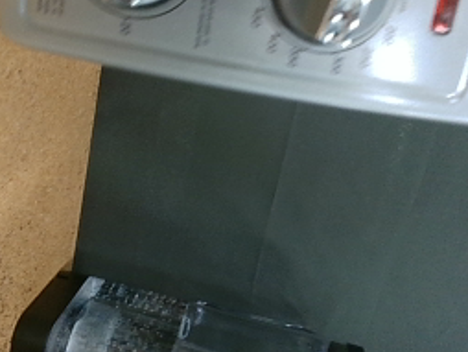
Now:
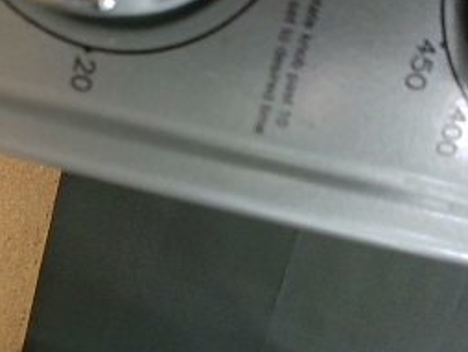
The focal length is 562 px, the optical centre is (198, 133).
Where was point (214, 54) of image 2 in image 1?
[176, 17]
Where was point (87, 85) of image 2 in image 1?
[127, 32]
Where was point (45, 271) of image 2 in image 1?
[87, 196]
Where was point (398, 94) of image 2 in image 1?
[249, 29]
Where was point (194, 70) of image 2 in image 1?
[168, 24]
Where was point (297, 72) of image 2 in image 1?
[209, 22]
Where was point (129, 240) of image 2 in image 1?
[152, 167]
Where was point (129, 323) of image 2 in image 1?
[156, 233]
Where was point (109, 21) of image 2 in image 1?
[134, 6]
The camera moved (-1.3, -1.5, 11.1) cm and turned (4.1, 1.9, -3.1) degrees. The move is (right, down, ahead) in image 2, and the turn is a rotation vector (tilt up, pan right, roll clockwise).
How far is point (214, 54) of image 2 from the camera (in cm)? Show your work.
Match in image 1: (176, 17)
Lens distortion: small
Corrected for the turn = (176, 17) rotated by (-4.1, -1.9, 3.1) degrees = (163, 57)
Disparity in x = 163 - 214 = -51 px
Pixels from centre = 163 - 198 = -35 px
Depth = (focal length × move right - pixels from centre × move ahead) / disparity = (562 × (-1.3) - (-35) × 11.1) / (-51) = (-730.6 - (-388.5)) / (-51) = -342.1 / (-51) = 6.7 cm
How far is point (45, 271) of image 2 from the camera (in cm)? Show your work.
Match in image 1: (87, 196)
Lens distortion: small
Corrected for the turn = (87, 196) rotated by (-4.1, -1.9, 3.1) degrees = (62, 231)
Disparity in y = 231 - 271 = -40 px
Pixels from centre = 231 - 133 = 98 px
Depth = (focal length × move down - pixels from centre × move ahead) / disparity = (562 × (-1.5) - 98 × 11.1) / (-40) = (-843 - 1087.8) / (-40) = -1930.8 / (-40) = 48.3 cm
